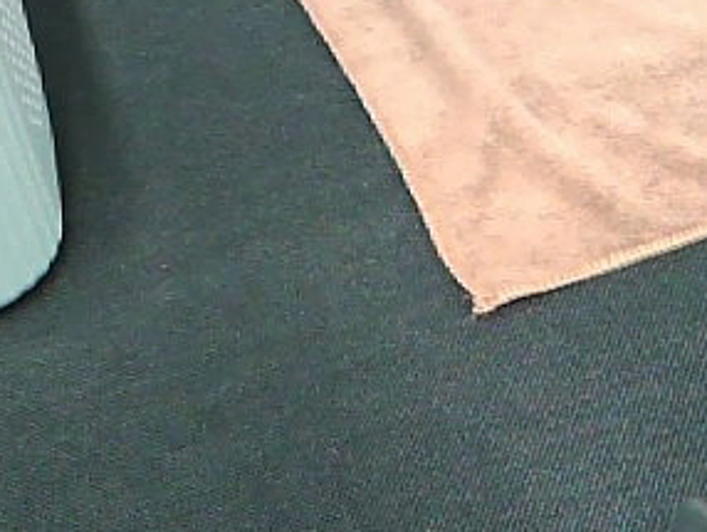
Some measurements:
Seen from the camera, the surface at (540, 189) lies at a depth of 48.5cm.
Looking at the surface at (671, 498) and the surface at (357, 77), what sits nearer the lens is the surface at (671, 498).
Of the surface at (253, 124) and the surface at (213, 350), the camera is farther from the surface at (253, 124).
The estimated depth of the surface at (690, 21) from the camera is 54.1cm.
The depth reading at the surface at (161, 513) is 40.4cm.
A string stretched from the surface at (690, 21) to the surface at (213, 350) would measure 25.9cm.
